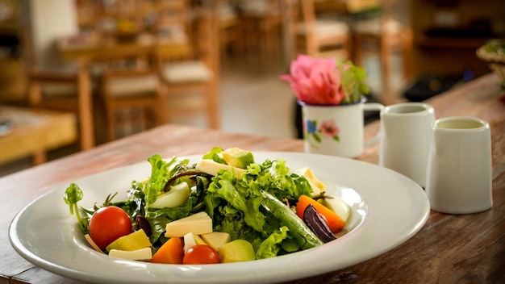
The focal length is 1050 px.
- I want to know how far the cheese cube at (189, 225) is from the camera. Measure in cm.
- roughly 66.4 centimetres
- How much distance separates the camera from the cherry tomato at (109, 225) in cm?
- roughly 68.2 centimetres
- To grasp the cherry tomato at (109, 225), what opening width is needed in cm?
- roughly 2.8 centimetres
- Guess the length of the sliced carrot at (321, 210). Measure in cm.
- roughly 3.4 centimetres
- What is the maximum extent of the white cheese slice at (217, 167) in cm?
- roughly 3.3 centimetres
